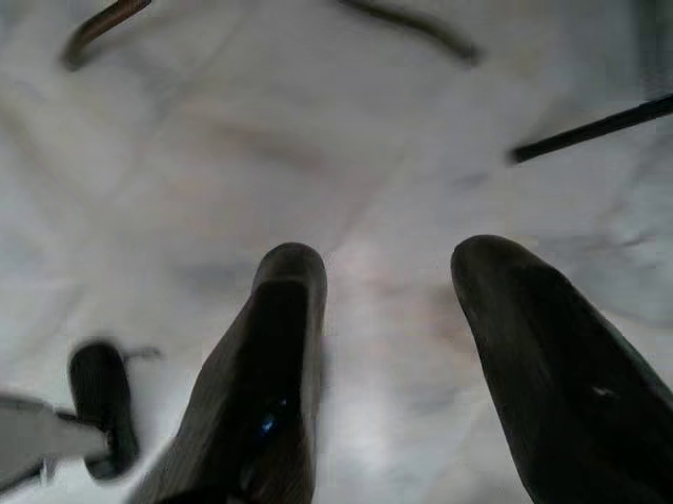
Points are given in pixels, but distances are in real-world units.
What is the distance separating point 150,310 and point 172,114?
12.02 inches

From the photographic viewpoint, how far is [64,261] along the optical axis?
2.050 ft

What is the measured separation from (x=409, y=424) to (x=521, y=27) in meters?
0.749

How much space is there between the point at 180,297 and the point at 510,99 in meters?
0.661

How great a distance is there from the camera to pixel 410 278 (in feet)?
2.063

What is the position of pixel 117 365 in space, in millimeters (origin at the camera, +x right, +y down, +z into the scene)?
(-314, 172, 600)

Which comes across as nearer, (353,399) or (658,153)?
(353,399)

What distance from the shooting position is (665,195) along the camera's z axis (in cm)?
72.0

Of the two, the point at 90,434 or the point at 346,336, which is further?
the point at 346,336

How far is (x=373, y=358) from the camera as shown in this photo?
2.024 feet

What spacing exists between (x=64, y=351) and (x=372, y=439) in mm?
462

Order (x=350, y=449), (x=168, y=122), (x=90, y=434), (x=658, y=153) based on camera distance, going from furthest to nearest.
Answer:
1. (x=658, y=153)
2. (x=168, y=122)
3. (x=350, y=449)
4. (x=90, y=434)

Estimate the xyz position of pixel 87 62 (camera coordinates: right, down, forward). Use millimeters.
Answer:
(-399, -292, 673)

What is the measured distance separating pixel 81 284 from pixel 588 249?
77.5 cm

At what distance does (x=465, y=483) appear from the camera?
0.602 meters

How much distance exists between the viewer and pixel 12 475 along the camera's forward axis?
36.5cm

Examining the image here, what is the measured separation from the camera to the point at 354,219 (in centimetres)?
64.0

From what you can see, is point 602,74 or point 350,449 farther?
point 602,74

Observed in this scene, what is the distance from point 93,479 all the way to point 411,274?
53.5 centimetres

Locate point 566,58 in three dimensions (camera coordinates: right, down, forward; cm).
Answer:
(44.0, -36.1, 81.3)

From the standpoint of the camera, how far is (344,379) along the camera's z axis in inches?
24.11

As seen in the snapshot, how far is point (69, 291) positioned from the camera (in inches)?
24.35

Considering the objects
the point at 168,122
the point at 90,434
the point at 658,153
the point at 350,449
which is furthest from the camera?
the point at 658,153
